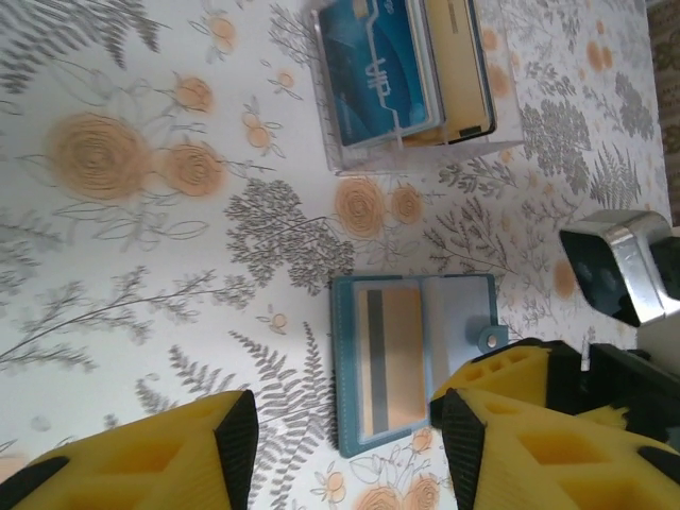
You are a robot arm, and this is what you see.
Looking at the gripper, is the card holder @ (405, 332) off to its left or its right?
Right.
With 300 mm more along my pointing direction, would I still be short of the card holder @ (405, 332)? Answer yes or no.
No.
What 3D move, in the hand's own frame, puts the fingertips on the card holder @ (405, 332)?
Right 37 mm / down 89 mm / forward 150 mm.
